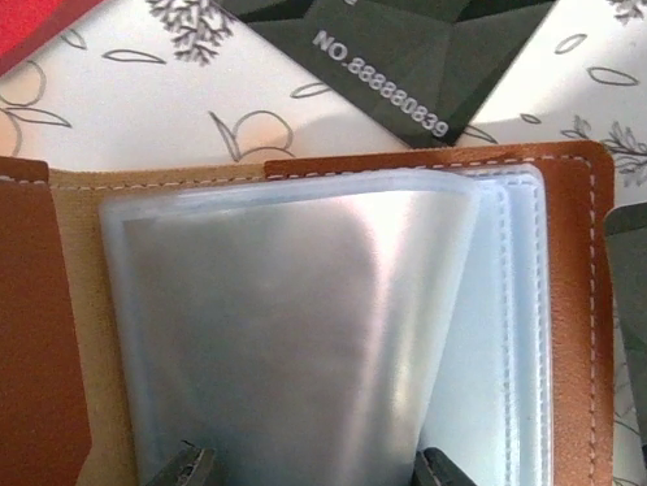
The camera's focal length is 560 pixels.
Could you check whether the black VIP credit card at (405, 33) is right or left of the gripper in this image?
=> right
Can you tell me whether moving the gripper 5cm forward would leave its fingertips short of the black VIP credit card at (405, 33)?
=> no
